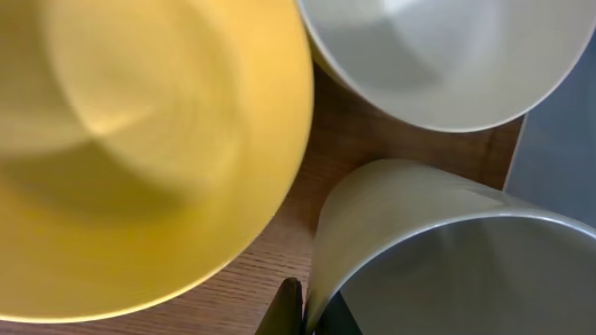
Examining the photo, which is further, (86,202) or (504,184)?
(504,184)

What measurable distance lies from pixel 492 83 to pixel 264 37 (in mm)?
95

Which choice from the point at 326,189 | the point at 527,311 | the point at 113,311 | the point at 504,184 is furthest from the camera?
the point at 504,184

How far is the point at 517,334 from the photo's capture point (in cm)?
12.1

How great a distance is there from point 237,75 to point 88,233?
0.250 feet

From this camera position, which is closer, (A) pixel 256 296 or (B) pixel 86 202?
(B) pixel 86 202

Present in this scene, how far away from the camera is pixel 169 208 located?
0.142m

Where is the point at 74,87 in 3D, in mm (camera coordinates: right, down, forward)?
(-77, -27, 130)

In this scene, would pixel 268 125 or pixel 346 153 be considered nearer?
pixel 268 125

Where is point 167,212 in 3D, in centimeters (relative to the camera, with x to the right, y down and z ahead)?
(-4.9, 1.7, 14.1)

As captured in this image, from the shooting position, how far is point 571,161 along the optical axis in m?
0.190

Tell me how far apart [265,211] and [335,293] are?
0.125ft

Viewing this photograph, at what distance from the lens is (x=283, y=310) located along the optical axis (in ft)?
0.244

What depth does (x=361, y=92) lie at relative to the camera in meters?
0.112

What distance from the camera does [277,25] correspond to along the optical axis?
0.110 metres

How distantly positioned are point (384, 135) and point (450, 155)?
37mm

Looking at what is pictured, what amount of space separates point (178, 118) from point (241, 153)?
26 mm

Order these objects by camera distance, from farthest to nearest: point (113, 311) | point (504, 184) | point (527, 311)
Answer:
point (504, 184), point (527, 311), point (113, 311)

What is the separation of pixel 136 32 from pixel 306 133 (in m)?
0.073

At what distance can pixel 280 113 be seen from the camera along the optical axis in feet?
0.405

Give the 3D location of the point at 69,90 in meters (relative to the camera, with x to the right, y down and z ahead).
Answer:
(-0.078, -0.027, 0.130)

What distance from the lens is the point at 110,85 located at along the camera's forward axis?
0.436 ft

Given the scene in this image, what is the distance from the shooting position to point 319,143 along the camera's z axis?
0.518ft
